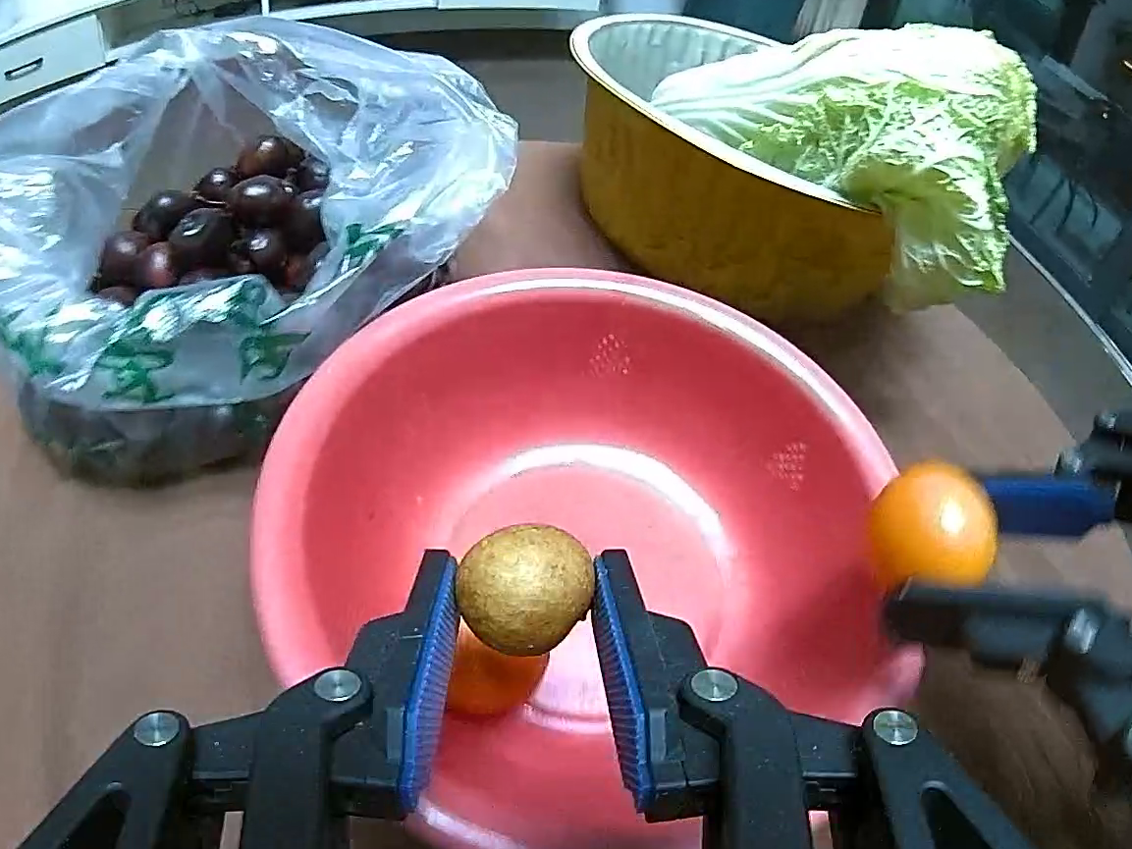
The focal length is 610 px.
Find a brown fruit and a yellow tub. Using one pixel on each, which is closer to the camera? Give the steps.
Brown fruit: at (528, 582), depth ≈ 10.8 cm
Yellow tub: at (708, 219), depth ≈ 26.8 cm
Compare the depths: 10.8 < 26.8
Closer: brown fruit
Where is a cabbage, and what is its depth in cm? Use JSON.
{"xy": [915, 121], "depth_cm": 18.2}
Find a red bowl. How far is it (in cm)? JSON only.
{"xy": [642, 418], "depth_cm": 23.4}
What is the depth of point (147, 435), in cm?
18.8
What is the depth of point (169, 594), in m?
0.18
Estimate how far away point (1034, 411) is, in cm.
29.9
